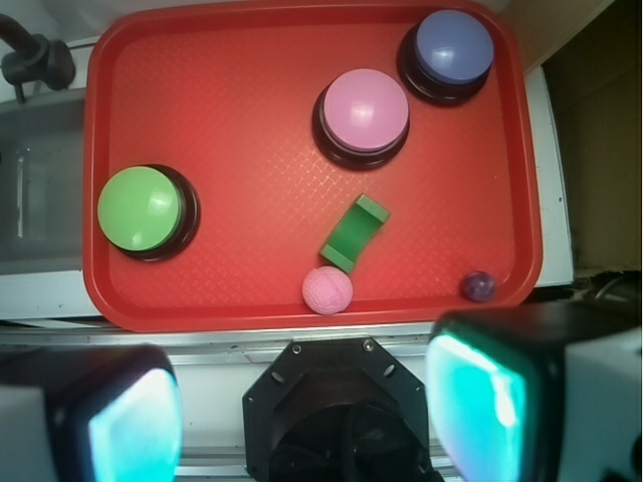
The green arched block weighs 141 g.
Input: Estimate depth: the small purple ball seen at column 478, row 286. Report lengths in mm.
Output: 278 mm.
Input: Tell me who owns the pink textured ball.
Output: Can't tell from the photo.
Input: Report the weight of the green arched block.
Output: The green arched block weighs 141 g.
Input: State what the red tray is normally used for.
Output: It is normally used for holding or carrying items.
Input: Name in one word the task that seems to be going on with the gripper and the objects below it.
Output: Grasping
